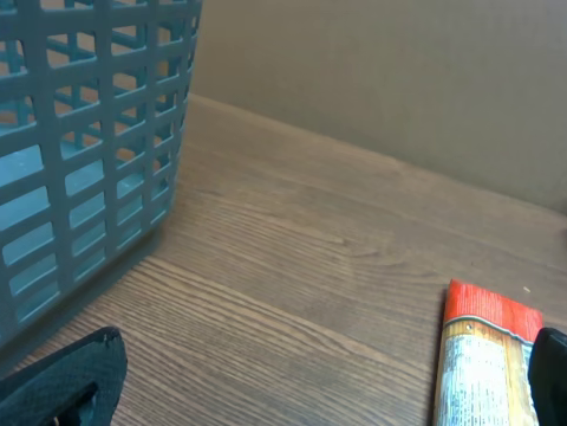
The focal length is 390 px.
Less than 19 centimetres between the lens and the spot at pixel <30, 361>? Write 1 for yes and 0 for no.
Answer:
0
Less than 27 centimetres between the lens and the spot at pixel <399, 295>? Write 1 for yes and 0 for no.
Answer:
0
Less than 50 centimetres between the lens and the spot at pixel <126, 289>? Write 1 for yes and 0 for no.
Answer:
1
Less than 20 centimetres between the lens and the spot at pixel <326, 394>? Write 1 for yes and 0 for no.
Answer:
0
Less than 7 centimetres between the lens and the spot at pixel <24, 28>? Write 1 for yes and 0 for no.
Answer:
0
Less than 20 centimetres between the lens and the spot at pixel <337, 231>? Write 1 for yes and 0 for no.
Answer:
0
